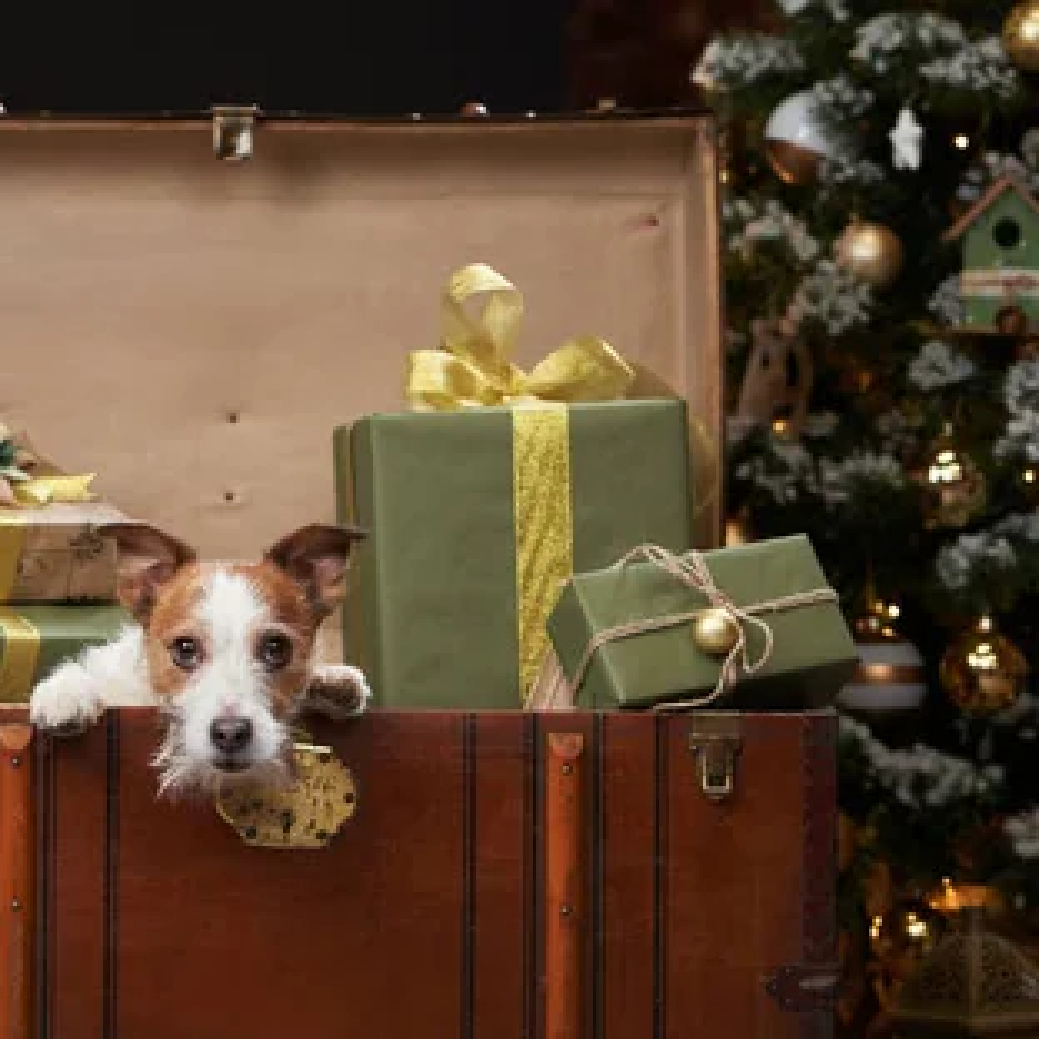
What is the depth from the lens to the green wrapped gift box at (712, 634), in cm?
353.9
